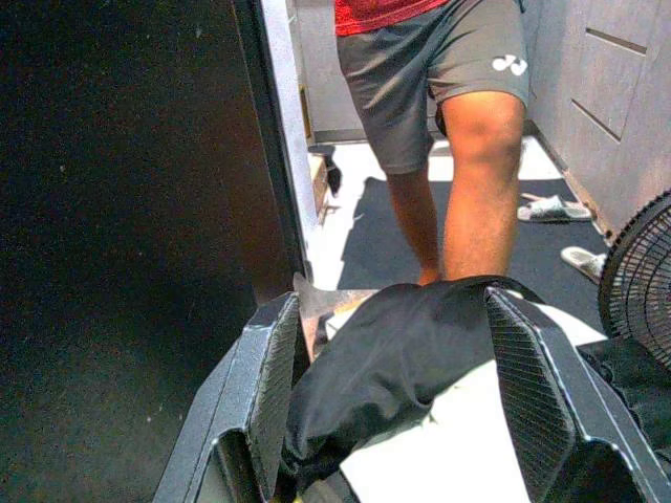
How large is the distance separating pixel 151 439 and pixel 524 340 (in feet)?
0.66

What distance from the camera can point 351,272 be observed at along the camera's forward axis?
141.0 cm

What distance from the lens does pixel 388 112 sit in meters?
0.87

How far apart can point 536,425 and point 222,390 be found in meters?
0.06

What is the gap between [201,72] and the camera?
0.28 m

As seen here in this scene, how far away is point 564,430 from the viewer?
71mm

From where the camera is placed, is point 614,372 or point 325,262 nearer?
point 614,372

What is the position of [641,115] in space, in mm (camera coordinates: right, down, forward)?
(853, -392, 1200)

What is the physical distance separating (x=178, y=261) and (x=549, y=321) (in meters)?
0.21

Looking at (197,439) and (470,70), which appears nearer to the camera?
(197,439)

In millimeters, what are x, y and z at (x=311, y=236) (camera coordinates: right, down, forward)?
(-85, -57, 1378)

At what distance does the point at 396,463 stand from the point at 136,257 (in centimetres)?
24.1

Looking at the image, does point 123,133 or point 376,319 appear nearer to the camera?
point 123,133

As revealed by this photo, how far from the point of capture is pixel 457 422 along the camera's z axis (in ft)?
1.07

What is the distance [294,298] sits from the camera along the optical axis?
11.5 centimetres

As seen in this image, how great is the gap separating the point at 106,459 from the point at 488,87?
2.187 feet

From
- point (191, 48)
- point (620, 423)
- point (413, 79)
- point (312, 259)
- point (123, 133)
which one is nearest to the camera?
point (620, 423)

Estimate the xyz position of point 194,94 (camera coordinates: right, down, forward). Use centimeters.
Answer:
(-9.2, -10.2, 27.2)

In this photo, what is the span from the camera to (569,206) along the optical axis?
1569mm

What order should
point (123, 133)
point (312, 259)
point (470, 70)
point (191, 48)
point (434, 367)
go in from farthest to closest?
point (312, 259) → point (470, 70) → point (434, 367) → point (191, 48) → point (123, 133)

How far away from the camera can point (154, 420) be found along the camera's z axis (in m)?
0.22

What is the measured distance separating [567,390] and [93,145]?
19.3cm

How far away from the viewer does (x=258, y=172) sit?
0.38 metres
